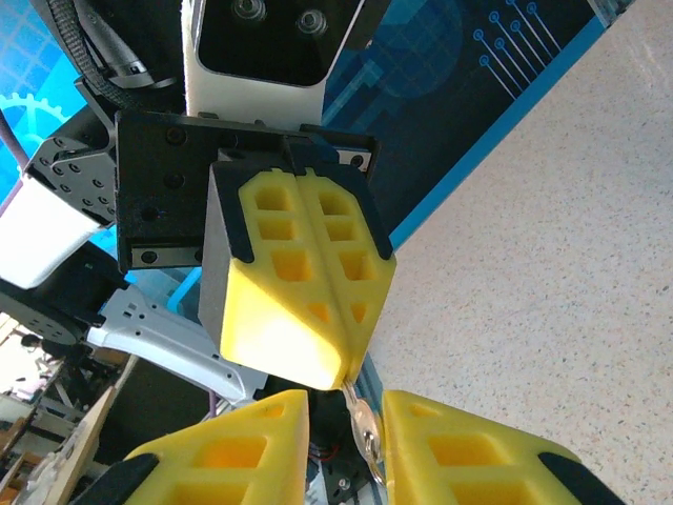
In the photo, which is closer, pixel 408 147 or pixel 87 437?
pixel 408 147

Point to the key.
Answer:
[362,420]

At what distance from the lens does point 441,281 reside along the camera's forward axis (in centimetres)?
59.6

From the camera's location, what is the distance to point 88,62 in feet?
0.59

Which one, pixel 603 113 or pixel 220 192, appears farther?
pixel 603 113

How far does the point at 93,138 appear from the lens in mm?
224

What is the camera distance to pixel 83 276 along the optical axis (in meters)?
0.42

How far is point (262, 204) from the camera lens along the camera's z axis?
121 mm

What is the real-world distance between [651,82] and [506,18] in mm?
282

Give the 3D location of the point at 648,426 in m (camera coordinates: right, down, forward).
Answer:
(0.234, 0.128, 0.308)

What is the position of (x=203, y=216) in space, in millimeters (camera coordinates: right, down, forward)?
(-49, -15, 150)

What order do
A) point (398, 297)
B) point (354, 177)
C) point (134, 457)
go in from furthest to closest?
point (398, 297) > point (354, 177) > point (134, 457)

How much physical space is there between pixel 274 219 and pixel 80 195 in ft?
0.60

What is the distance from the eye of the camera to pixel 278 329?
0.334 ft

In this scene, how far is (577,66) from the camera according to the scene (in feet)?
2.13

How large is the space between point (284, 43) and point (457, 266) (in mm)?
505

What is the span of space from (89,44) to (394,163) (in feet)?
2.07

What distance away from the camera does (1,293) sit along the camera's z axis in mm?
365
